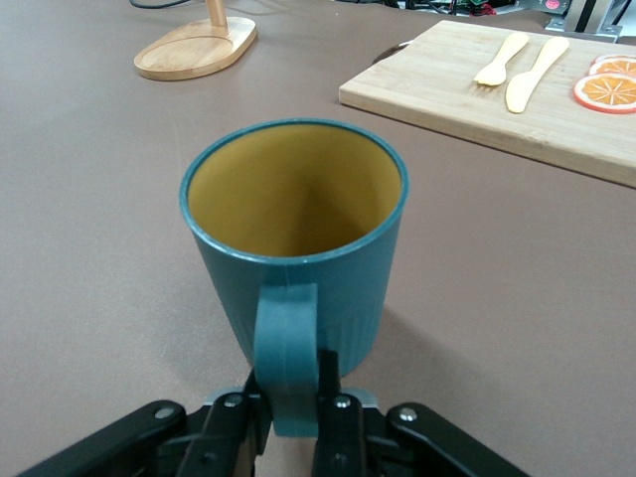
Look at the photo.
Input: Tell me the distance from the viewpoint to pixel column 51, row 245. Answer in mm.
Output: 269 mm, roughly.
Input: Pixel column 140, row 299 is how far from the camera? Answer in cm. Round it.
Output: Looks like 23 cm.
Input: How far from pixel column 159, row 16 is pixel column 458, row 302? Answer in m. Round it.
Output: I'd say 0.73 m.
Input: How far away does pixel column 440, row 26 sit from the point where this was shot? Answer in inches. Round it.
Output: That's 19 in.
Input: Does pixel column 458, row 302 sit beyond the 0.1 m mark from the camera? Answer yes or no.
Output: yes
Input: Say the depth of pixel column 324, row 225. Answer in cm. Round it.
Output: Roughly 18 cm.
